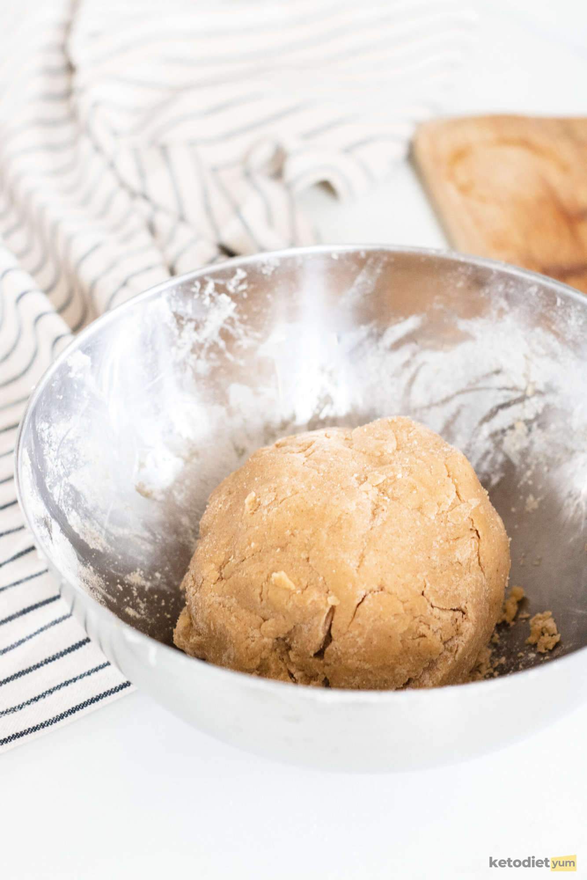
Comparing how far the spot at pixel (265, 347) and the spot at pixel (231, 655) are from the camera, the farther is the spot at pixel (265, 347).
The cookie dough ball at (348, 563) sits 0.431 metres from the camera.
Measured in 3D, the distance from the spot at pixel (423, 323) to the cookie dough ball at (348, 563) is 0.161 metres.
The spot at pixel (423, 323) appears at a camera distance of 0.544 metres.
